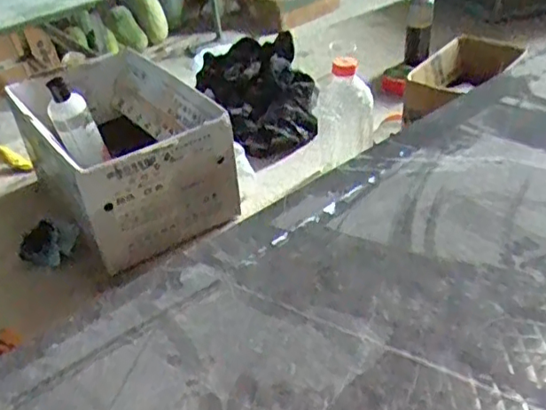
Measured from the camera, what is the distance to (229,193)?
3.069 feet

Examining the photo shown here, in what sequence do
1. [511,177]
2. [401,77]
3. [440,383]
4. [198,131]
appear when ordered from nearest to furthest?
[440,383], [511,177], [198,131], [401,77]

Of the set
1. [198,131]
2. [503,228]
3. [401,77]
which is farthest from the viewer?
[401,77]

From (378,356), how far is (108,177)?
46.2 cm

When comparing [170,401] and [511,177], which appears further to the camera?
[511,177]

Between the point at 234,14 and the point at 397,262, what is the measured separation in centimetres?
251.9

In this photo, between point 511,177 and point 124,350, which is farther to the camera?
point 511,177

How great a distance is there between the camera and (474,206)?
59.8 centimetres

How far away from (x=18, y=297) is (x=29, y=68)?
2050 mm

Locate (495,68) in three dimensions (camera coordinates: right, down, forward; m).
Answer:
(0.436, -0.267, 1.140)

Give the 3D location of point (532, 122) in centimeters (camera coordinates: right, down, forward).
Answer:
(33.6, -10.7, 75.1)

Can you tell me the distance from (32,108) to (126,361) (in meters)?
0.645

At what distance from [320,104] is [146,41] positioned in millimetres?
2096

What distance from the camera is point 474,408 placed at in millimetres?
415

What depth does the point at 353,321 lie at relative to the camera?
48.5 cm

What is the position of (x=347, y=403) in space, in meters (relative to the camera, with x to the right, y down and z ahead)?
(0.055, 0.147, 0.431)

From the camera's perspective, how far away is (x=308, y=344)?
0.474 meters

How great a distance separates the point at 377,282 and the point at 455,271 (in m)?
0.074

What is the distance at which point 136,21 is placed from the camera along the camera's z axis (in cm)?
272.3

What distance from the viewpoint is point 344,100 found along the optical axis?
0.902 meters

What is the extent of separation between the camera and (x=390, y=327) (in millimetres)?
480

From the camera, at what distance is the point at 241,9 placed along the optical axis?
8.981ft
